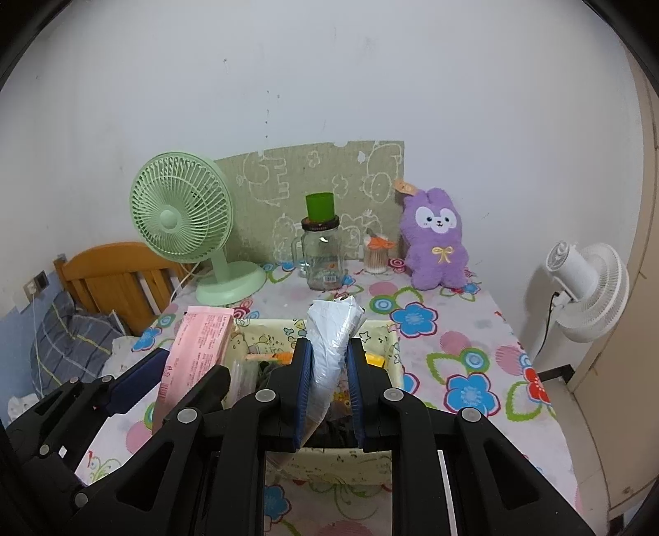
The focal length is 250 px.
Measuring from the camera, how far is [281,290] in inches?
20.82

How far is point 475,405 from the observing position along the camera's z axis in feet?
0.82

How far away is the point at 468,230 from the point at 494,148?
224mm

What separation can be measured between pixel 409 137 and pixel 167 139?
593 mm

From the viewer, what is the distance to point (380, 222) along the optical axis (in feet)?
1.89

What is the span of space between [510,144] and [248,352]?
2.301ft

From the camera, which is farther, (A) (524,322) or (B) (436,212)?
(A) (524,322)

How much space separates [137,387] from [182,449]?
0.09 m

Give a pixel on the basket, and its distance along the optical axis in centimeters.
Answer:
(330,458), 14.7 centimeters

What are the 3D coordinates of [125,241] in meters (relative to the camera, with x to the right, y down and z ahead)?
(-0.673, -0.137, 0.638)

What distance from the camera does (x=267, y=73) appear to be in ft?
1.33

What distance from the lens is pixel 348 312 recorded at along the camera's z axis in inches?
4.62

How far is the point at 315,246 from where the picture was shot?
46.3cm

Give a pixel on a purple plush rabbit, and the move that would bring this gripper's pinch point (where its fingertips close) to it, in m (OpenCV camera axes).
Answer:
(435,239), offset (0.207, -0.119, 0.328)

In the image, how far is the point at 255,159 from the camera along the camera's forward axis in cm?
51.9

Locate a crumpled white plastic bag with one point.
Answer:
(332, 334)

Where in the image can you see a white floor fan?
(585,285)

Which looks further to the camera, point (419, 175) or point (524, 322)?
point (524, 322)

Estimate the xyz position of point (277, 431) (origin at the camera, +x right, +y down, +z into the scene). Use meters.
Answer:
(-0.015, 0.045, 0.066)

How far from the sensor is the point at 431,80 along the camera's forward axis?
38.6cm

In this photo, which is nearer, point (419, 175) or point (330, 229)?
point (330, 229)

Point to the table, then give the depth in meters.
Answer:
(466, 355), 0.324 meters
